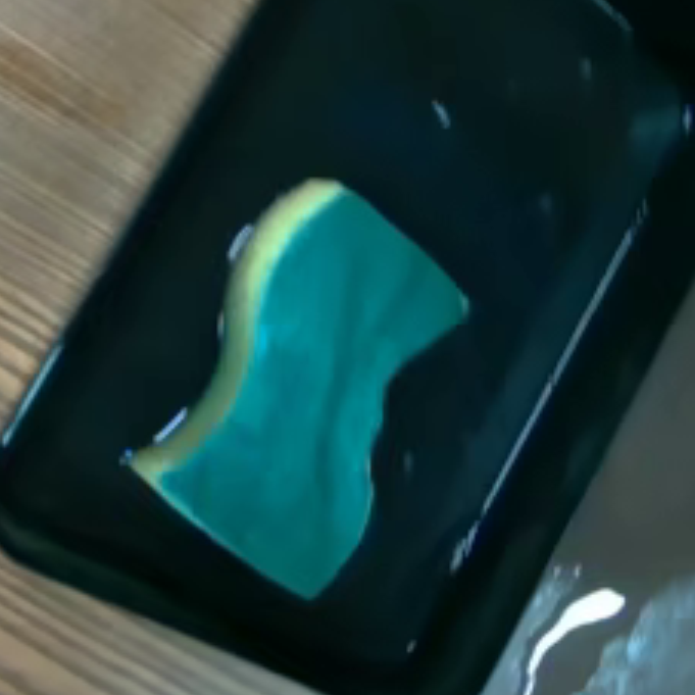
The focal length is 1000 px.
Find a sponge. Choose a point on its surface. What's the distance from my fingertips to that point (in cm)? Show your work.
Where the fingertips would meet: pixel (301, 641), depth ≈ 9.5 cm
Sponge: pixel (307, 378), depth ≈ 31.5 cm
Forward = object depth − fingertip depth = 31.5 − 9.5 = 22.0 cm
Right of the fingertips ≈ 0.0 cm
Down from the fingertips ≈ -0.6 cm
Total distance = √(forward² + right² + down²) = √(22.0² + 0.0² + (-0.6)²) = 22.0 cm
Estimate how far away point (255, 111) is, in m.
0.324
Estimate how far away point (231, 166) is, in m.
0.323
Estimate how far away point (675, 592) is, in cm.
41.0
